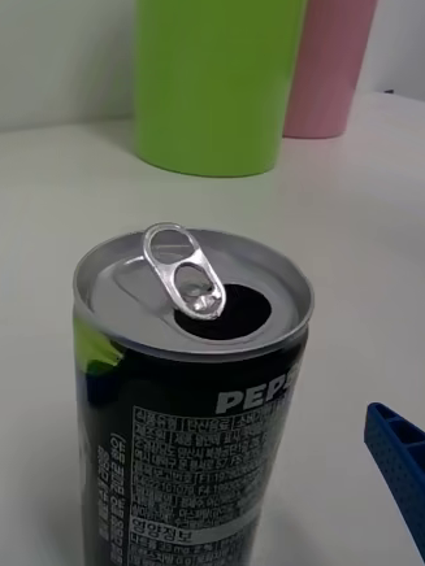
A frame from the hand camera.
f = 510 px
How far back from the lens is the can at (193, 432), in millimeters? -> About 101 mm.
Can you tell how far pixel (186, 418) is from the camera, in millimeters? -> Roughly 99 mm.
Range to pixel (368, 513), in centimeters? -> Roughly 18.7 cm from the viewpoint.
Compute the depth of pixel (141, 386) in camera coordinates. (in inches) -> Estimated at 3.8 in.
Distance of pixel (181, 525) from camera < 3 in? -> No
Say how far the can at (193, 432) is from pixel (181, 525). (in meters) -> Just about 0.030 m.
